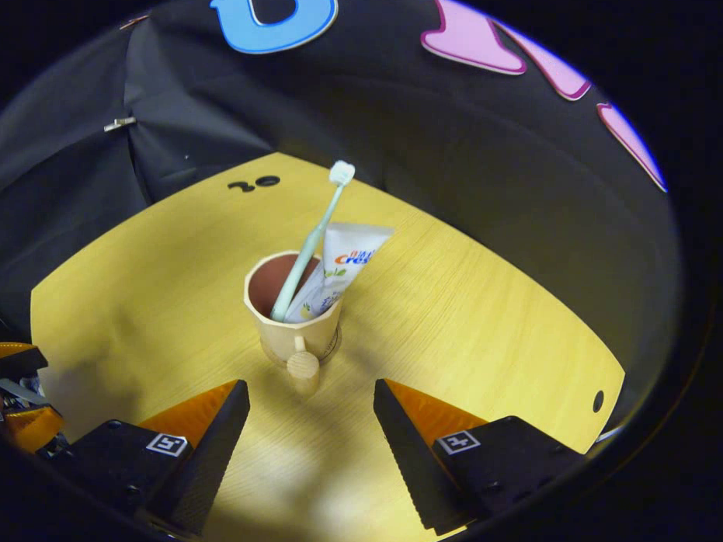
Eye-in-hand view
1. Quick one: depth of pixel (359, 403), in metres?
Approximately 0.221 metres.
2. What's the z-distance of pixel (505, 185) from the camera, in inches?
Approximately 11.6 inches.
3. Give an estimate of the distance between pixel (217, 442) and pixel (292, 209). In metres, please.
Approximately 0.425 metres.
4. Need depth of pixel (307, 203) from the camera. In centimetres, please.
Approximately 44.7 centimetres.
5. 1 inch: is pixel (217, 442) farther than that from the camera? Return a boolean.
True
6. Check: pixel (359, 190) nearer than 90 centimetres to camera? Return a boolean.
True
